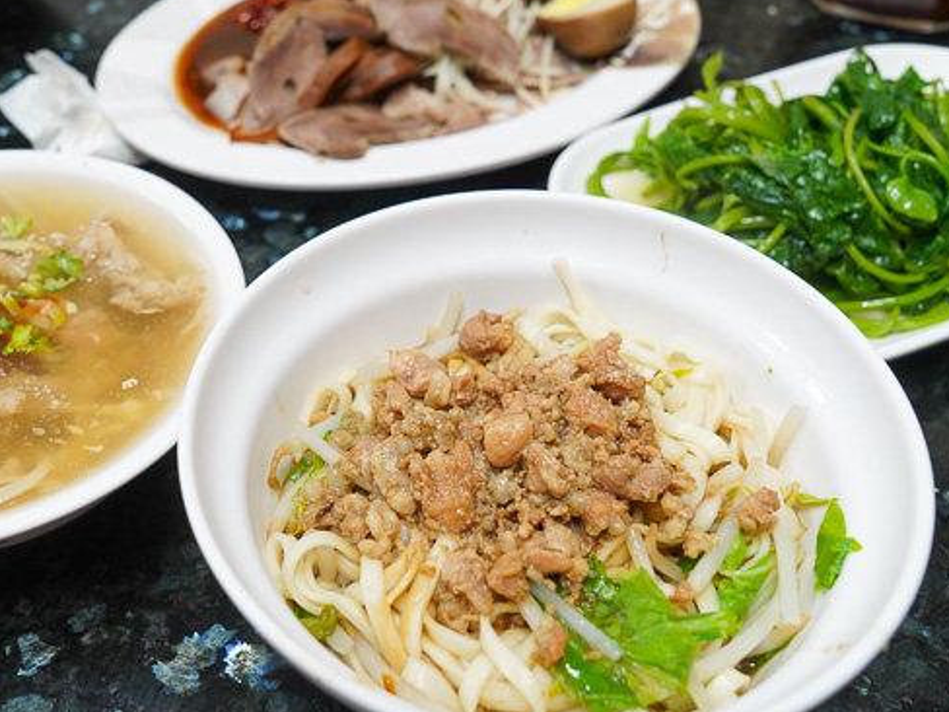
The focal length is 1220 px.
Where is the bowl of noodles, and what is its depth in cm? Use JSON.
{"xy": [557, 483], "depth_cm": 26.0}
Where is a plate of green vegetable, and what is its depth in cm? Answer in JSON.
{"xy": [893, 185], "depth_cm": 35.5}
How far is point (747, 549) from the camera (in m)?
0.261
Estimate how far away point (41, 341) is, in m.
0.310
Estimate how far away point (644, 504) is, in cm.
26.7
